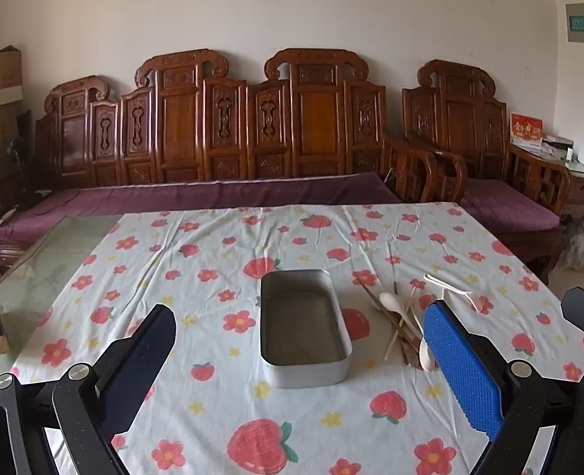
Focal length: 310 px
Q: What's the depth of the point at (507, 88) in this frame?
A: The depth is 1386 mm.
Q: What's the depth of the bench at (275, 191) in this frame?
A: The depth is 1317 mm.
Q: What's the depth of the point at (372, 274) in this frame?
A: The depth is 616 mm.
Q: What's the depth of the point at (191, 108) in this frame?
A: The depth is 1401 mm.
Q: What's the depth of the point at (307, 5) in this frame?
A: The depth is 1234 mm.
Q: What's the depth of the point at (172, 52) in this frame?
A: The depth is 1316 mm.
